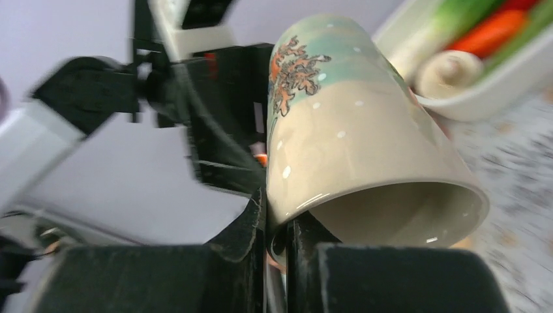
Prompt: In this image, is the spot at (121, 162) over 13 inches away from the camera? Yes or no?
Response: yes

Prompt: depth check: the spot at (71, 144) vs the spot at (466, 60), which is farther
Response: the spot at (466, 60)

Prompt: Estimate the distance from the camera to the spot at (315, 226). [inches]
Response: 3.6 inches

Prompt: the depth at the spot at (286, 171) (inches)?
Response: 4.3 inches

